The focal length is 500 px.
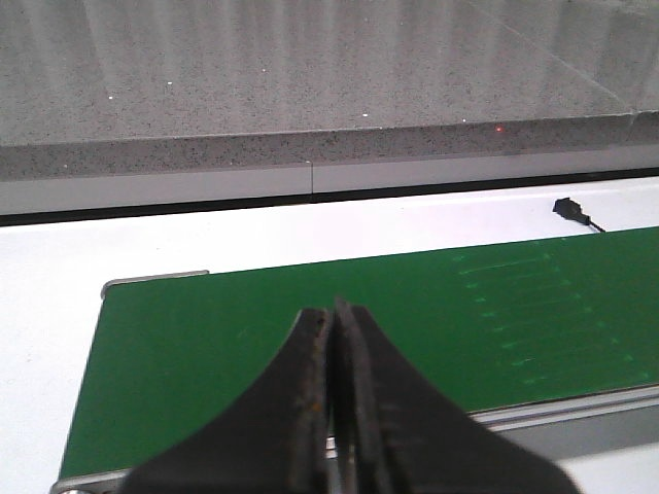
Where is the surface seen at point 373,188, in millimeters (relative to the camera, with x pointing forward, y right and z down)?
(615, 52, -43)

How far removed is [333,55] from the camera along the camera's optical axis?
738 millimetres

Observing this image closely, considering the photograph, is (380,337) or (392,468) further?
(380,337)

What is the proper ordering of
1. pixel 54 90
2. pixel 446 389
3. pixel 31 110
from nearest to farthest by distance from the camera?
pixel 446 389, pixel 31 110, pixel 54 90

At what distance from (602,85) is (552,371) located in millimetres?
472

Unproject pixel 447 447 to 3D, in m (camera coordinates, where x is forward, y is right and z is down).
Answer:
(0.063, 0.015, 0.028)

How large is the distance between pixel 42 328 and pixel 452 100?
1.618ft

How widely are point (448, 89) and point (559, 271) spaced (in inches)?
12.50

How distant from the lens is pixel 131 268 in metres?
0.50

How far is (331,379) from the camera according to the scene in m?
0.11

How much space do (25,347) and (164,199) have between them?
0.703ft

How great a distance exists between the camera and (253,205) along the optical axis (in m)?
0.60

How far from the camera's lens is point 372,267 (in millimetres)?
407

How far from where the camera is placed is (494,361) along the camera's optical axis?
1.088ft

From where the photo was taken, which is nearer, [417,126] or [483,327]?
[483,327]

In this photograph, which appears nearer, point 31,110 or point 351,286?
point 351,286

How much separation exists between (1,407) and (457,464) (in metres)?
0.42

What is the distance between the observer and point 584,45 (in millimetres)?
785

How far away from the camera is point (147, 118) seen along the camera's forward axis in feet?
1.83

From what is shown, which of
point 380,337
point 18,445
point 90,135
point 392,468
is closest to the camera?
point 392,468

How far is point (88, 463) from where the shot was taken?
10.85 inches

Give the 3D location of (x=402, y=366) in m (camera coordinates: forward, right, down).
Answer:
(0.090, 0.013, 0.025)

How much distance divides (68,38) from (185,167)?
1.307 ft
